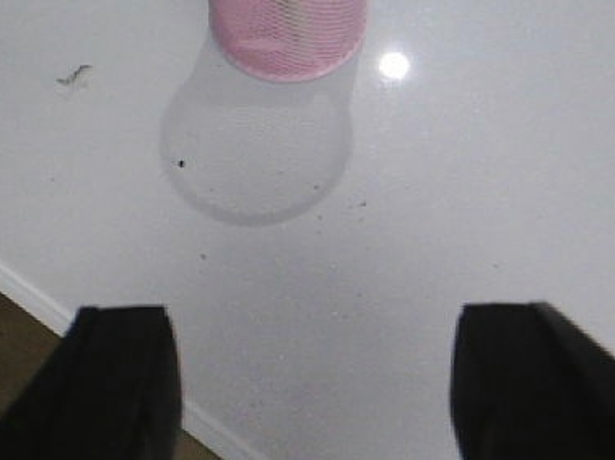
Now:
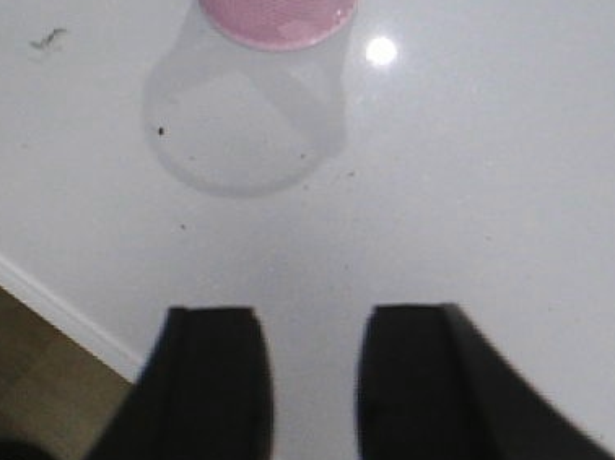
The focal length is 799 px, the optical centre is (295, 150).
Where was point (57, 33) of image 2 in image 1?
[83, 69]
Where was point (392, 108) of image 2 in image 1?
[402, 136]
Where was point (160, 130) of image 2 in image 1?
[180, 163]
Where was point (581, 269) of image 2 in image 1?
[589, 291]
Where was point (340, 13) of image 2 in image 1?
[348, 46]
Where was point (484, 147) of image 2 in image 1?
[491, 173]
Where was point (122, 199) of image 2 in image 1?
[144, 230]
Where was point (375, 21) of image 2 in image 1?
[382, 52]
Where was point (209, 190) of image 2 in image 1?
[226, 220]
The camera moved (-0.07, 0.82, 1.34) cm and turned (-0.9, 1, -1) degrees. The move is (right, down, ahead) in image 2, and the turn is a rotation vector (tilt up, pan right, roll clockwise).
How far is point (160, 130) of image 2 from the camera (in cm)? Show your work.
Same point in image 1: (180, 163)
Lens distortion: small
Corrected for the turn = (180, 163) rotated by (0.9, -1, 1) degrees = (166, 148)
Disparity in y = 148 - 130 = 18 px
Pixels from centre = 148 - 150 = -2 px
Depth = (focal length × move down - pixels from centre × move ahead) / disparity = (799 × 0.82 - (-2) × 1.34) / 18 = (655.18 - (-2.68)) / 18 = 657.86 / 18 = 36.5 cm
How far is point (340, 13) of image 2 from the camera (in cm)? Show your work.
Same point in image 1: (348, 46)
Lens distortion: small
Corrected for the turn = (348, 46) rotated by (0.9, -1, 1) degrees = (336, 34)
Disparity in y = 34 - 13 = 21 px
Pixels from centre = 34 - 150 = -116 px
Depth = (focal length × move down - pixels from centre × move ahead) / disparity = (799 × 0.82 - (-116) × 1.34) / 21 = (655.18 - (-155.44)) / 21 = 810.62 / 21 = 38.6 cm
